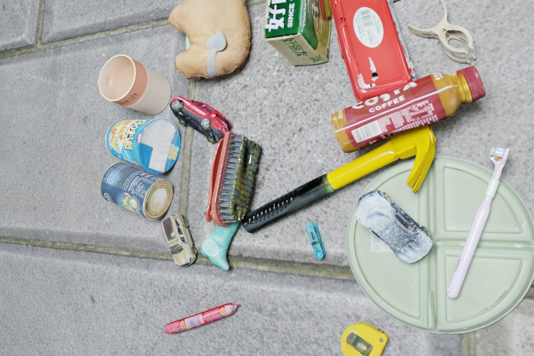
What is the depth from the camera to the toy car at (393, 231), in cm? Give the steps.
Opposite edges: (360, 197), (426, 255)
Actual size across the line of sight: about 11.0 cm
Size in the image = sqrt((426 - 360)^2 + (255 - 197)^2) = 88 px
Focal length: about 450 px
Depth = focal length * actual size / size in the image = 450 * 11.0 / 88 = 56.2 cm
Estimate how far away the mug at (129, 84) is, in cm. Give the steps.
Opposite edges: (101, 68), (167, 106)
Actual size across the line of sight: about 13.7 cm
Size in the image = sqrt((167 - 101)^2 + (106 - 68)^2) = 76 px
Depth = focal length * actual size / size in the image = 450 * 13.7 / 76 = 81.1 cm
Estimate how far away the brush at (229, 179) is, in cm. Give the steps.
Opposite edges: (241, 135), (220, 226)
Actual size across the line of sight: about 14.7 cm
Size in the image = sqrt((241 - 220)^2 + (226 - 135)^2) = 93 px
Depth = focal length * actual size / size in the image = 450 * 14.7 / 93 = 71.1 cm
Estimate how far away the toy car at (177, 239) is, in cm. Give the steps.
Opposite edges: (172, 214), (187, 265)
Actual size across the line of sight: about 9.1 cm
Size in the image = sqrt((187 - 172)^2 + (265 - 214)^2) = 53 px
Depth = focal length * actual size / size in the image = 450 * 9.1 / 53 = 77.3 cm
